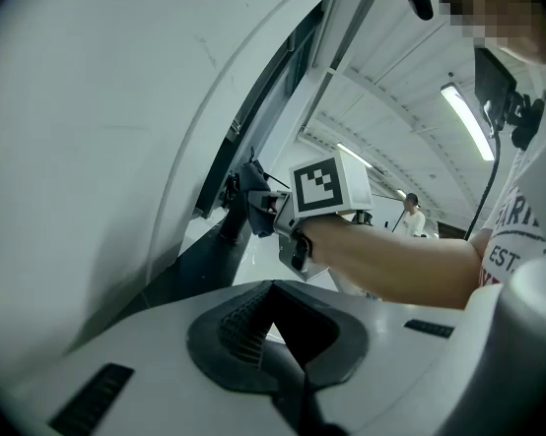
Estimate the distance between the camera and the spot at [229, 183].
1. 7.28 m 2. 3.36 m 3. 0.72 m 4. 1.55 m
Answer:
4
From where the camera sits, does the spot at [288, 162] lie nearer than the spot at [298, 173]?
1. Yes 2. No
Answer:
2
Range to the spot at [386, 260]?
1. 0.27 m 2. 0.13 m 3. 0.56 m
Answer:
2
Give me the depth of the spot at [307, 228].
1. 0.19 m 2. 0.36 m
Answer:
1
